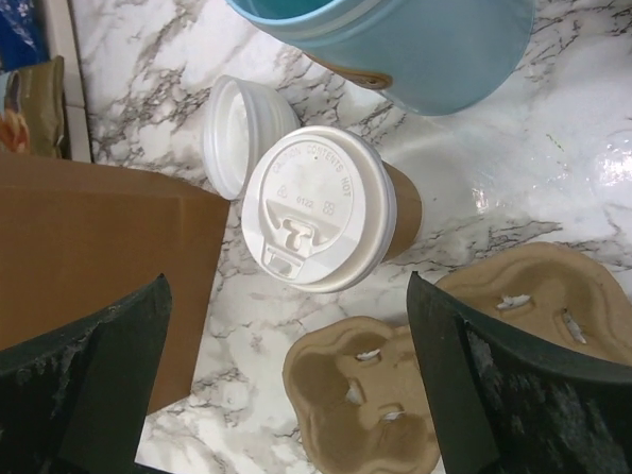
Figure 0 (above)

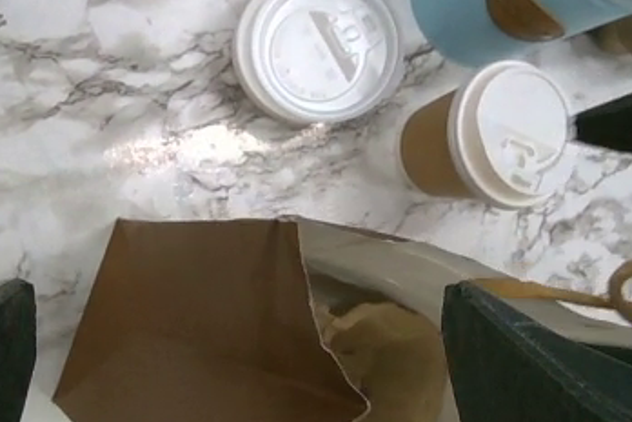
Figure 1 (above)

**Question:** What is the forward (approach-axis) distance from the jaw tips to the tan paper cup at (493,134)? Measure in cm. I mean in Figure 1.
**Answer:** 21.3 cm

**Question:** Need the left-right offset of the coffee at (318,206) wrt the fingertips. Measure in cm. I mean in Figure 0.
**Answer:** 1.4 cm right

